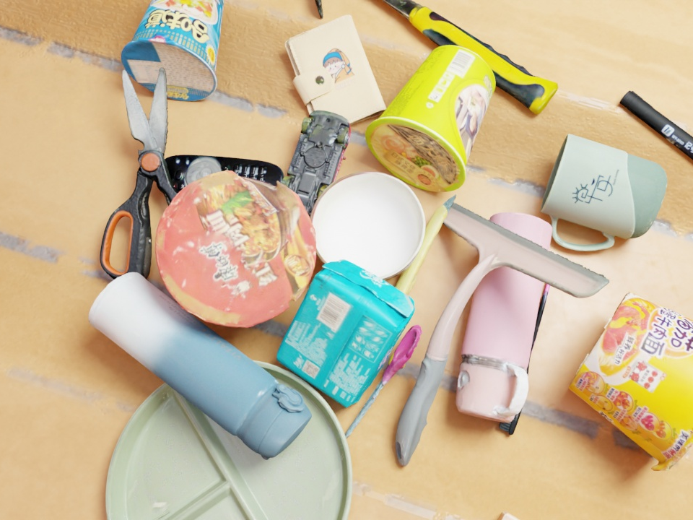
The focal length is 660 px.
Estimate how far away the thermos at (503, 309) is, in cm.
63.9
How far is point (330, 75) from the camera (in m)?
0.719
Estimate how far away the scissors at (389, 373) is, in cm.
63.6
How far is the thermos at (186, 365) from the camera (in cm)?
60.8
